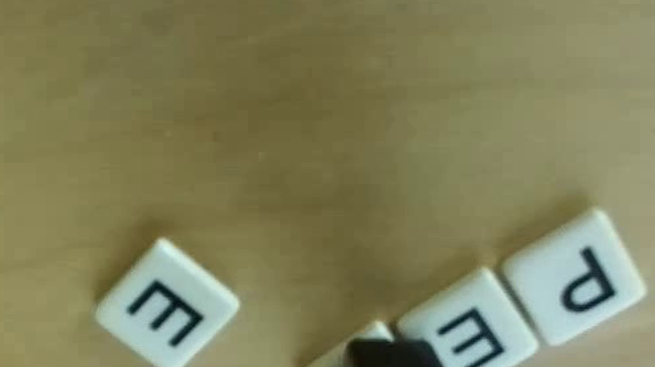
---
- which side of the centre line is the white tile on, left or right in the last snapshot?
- right
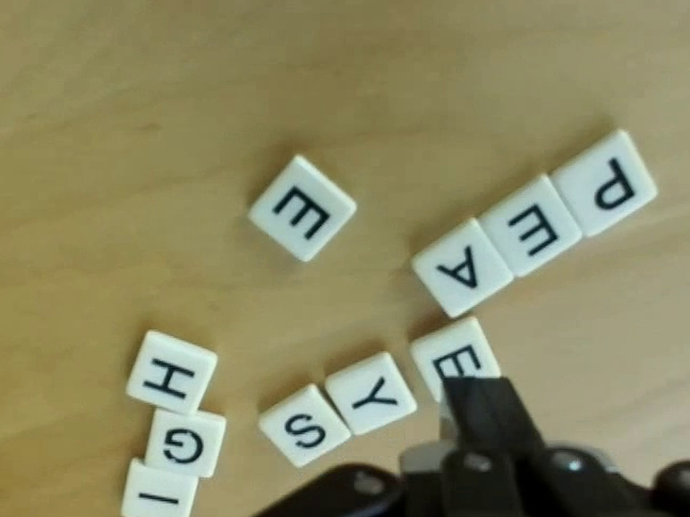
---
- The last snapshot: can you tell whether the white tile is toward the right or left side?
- right
